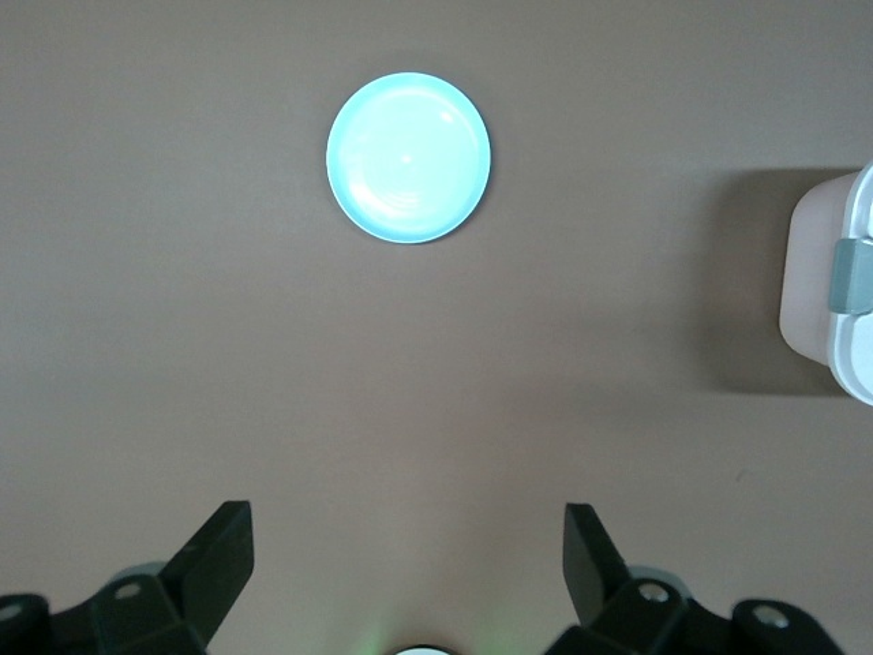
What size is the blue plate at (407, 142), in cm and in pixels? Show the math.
Real size: about 18.4 cm
Opposite edges: (408, 73), (408, 242)
Apparent size = 242 - 73 = 169 px
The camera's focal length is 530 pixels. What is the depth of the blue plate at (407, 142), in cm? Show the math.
Depth = focal length * real size / apparent size = 530 * 18.4 / 169 = 57.7 cm
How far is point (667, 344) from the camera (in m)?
0.622
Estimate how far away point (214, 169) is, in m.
0.626
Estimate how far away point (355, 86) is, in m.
0.599
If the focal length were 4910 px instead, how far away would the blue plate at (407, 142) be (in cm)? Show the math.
Depth = focal length * real size / apparent size = 4910 * 18.4 / 169 = 534.6 cm
